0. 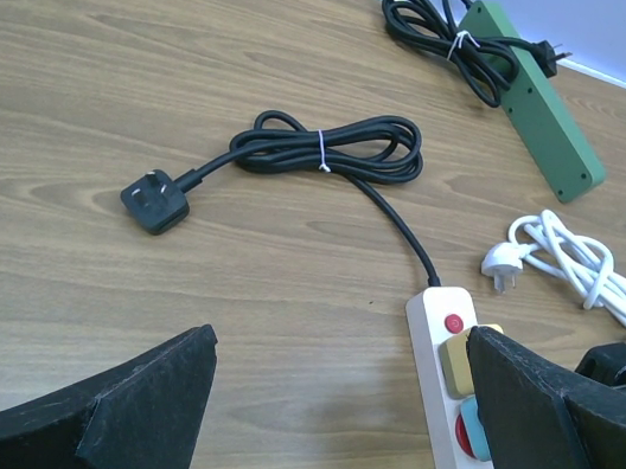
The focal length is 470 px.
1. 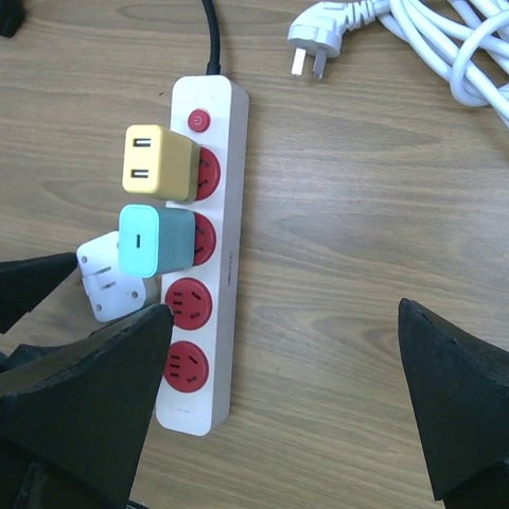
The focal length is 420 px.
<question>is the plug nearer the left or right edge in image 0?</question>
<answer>right</answer>
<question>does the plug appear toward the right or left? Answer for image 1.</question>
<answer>left</answer>
